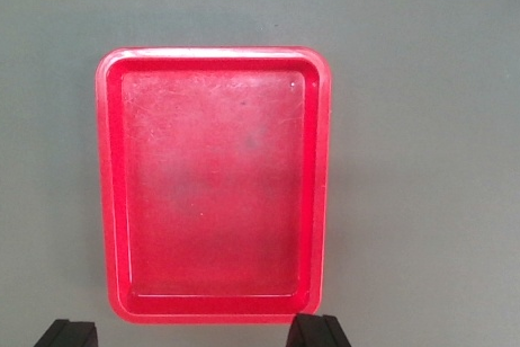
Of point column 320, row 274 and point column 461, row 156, point column 461, row 156 is lower.
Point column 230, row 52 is 2.1 centimetres above the table.
